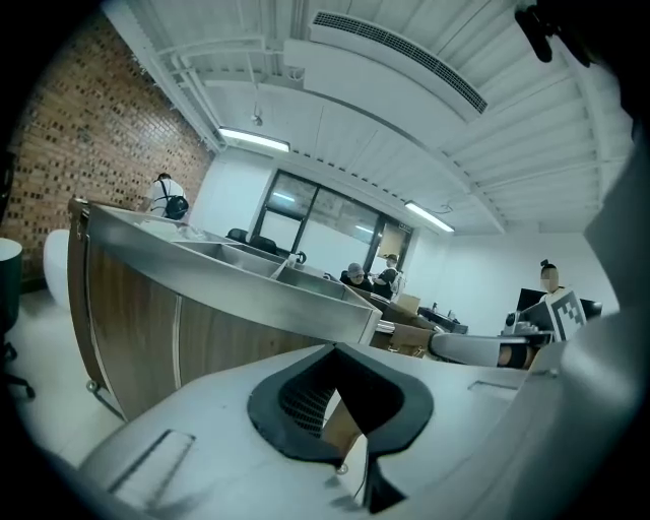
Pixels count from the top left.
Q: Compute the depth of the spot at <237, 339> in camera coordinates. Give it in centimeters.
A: The camera sees the spot at <237, 339> at a depth of 22.1 centimeters.
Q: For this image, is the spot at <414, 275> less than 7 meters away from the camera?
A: yes
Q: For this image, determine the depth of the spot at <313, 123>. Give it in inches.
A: The estimated depth of the spot at <313, 123> from the camera is 65.9 inches.
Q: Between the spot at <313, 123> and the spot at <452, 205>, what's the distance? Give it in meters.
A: The spot at <313, 123> and the spot at <452, 205> are 2.667 meters apart.
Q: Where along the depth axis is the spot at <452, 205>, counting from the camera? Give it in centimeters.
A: In camera coordinates, the spot at <452, 205> has a depth of 222.6 centimeters.
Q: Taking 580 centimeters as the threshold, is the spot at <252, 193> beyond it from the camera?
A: no
